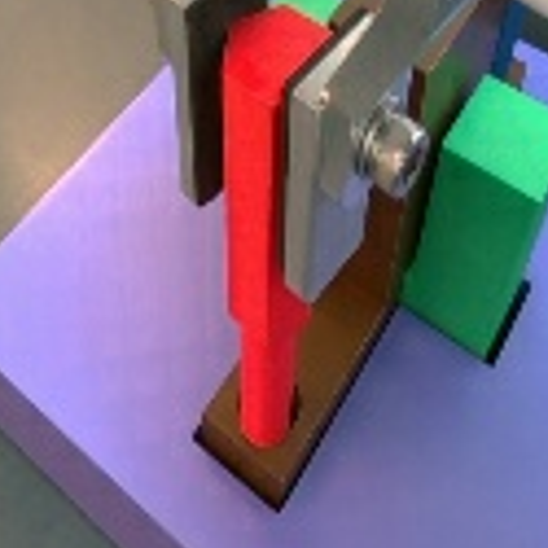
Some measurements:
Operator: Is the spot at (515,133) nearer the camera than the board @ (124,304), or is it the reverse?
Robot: It's the spot at (515,133).
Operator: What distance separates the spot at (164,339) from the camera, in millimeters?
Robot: Approximately 231 mm.
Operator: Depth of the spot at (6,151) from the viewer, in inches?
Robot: It's 13.9 in away.
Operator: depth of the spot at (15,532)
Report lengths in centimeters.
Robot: The camera is 24.9 cm from the spot at (15,532).
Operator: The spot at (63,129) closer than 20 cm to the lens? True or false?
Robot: False.
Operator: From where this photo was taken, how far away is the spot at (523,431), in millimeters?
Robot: It's about 218 mm away.
